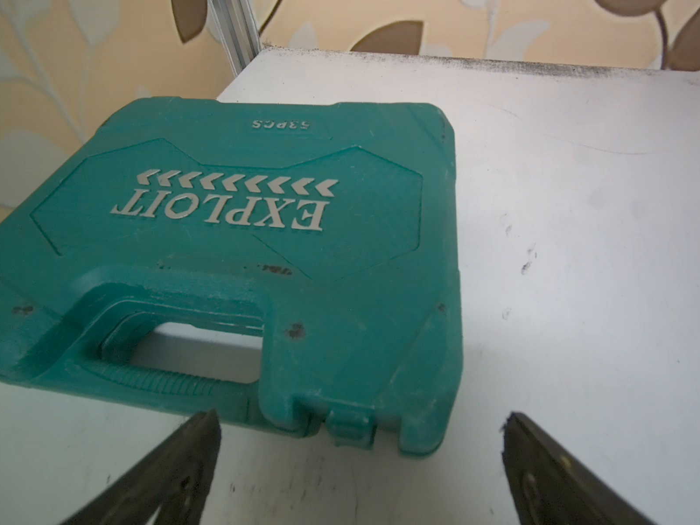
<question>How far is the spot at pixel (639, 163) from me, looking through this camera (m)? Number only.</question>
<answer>0.223</answer>
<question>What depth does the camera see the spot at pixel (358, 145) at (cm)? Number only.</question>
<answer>17.6</answer>
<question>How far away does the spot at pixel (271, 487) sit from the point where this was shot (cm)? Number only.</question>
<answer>13.3</answer>
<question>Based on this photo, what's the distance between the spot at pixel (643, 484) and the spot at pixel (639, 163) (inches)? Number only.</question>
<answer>8.6</answer>
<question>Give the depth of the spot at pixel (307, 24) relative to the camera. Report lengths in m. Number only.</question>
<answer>0.386</answer>
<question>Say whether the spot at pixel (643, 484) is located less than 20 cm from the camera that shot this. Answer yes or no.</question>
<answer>yes</answer>
